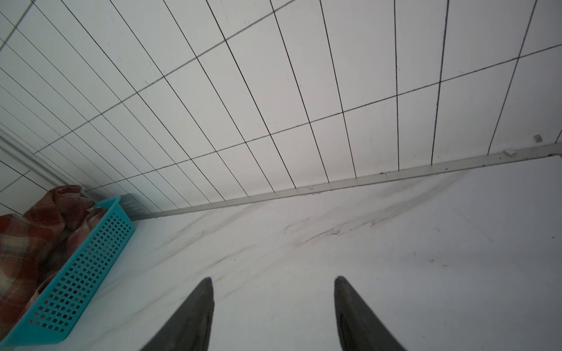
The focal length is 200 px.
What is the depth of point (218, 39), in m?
0.28
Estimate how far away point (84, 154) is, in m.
0.52
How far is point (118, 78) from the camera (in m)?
0.36
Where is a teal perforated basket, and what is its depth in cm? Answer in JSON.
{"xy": [45, 324], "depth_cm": 40.6}
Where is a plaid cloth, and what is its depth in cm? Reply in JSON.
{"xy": [44, 224], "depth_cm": 53.4}
